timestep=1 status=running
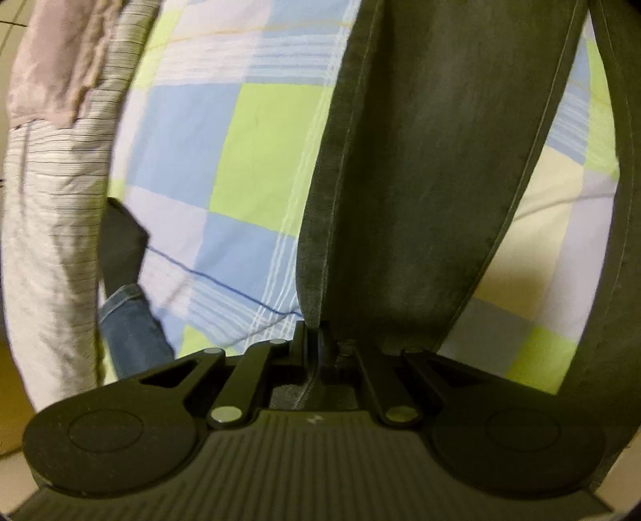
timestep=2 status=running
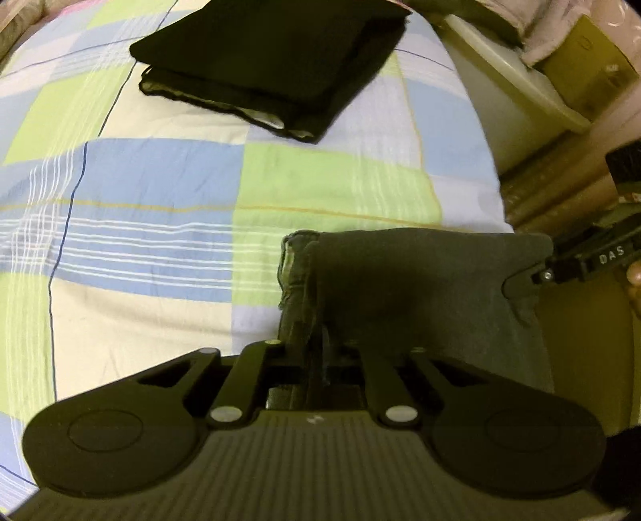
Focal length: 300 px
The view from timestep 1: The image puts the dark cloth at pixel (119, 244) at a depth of 335 mm.
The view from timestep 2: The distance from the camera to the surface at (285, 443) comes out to 53 mm.
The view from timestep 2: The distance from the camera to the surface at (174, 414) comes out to 58 mm.
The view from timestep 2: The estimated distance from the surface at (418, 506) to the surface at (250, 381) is 55 mm.
